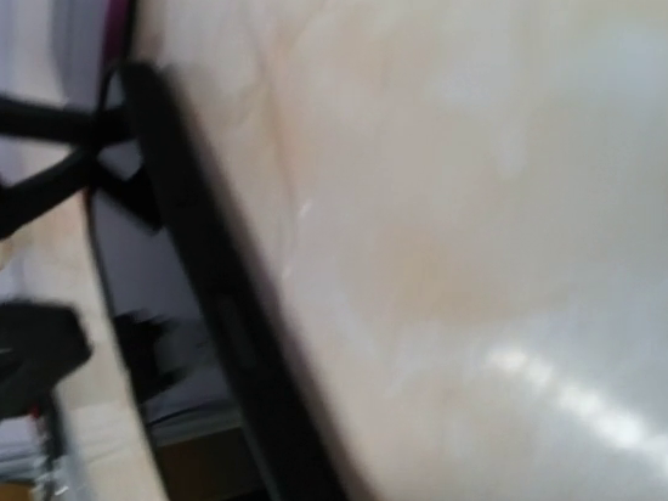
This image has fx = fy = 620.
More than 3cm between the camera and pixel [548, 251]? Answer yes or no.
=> Yes
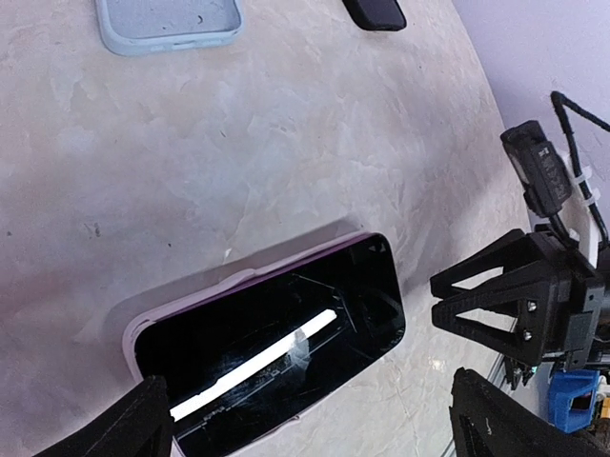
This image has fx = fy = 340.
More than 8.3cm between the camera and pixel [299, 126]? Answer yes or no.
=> Yes
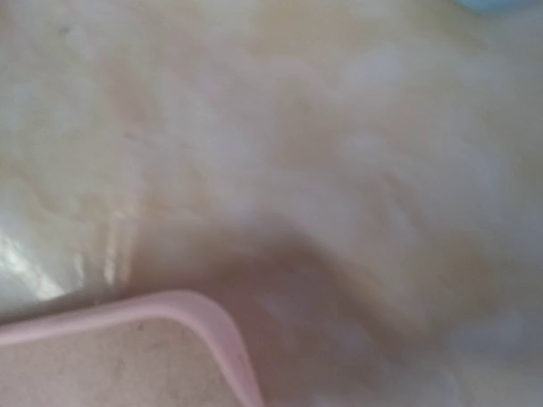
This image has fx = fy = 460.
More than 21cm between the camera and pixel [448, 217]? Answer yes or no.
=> No
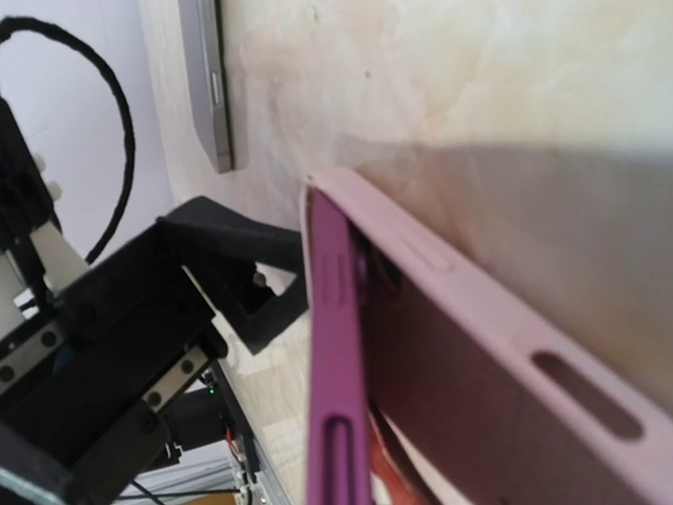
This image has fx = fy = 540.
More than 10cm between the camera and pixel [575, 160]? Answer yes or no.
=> No
